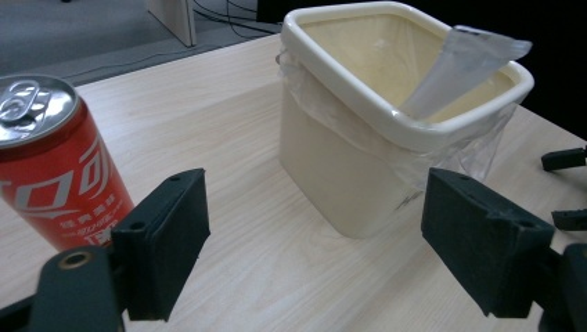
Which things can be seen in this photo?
Drink can, lined bin, translucent tube-like item, gripper jaws, table, cables
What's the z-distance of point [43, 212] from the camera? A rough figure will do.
0.16 meters.
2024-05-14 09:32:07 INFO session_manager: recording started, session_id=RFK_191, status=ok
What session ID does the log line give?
The session ID in the log line is RFK_191.
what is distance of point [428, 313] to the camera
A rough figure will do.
0.25 meters.
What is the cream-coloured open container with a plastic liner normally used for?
It is normally used for collecting rubbish.
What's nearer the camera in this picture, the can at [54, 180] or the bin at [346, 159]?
The can.
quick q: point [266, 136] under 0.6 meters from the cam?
Yes.
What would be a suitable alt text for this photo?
A robot gripper's dark jaws reach over a pale wooden table towards a lined bin, with a red drink can to the left.
